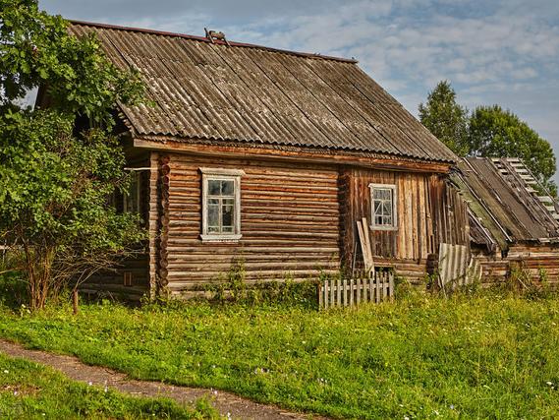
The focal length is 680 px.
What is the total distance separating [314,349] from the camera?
9.32 meters

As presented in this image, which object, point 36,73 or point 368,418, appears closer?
point 368,418

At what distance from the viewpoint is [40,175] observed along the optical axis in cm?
1114

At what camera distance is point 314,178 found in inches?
640

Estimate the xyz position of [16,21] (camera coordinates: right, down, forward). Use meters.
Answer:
(-4.39, -3.15, 11.32)

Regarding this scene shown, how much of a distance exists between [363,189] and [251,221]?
320 centimetres

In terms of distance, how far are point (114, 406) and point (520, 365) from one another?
507 cm

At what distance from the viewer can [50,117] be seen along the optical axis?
12.1 metres

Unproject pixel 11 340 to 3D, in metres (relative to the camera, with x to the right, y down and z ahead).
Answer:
(-4.00, 1.95, 10.12)

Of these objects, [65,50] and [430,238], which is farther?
[430,238]

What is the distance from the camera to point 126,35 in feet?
59.0

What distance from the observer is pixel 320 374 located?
25.9 feet

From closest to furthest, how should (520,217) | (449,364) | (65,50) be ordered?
(449,364) → (65,50) → (520,217)

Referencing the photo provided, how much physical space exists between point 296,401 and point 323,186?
9931mm

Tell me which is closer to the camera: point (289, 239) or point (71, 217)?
point (71, 217)

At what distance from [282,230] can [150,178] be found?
3424mm

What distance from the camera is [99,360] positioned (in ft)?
28.5

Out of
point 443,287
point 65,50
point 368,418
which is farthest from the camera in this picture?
point 443,287

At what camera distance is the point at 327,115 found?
17.6 metres

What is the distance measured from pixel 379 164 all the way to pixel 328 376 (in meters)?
9.70

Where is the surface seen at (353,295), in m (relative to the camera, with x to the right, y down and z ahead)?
(1.58, 1.83, 14.52)

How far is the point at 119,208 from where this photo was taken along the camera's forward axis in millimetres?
15680

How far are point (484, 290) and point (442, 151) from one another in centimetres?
391
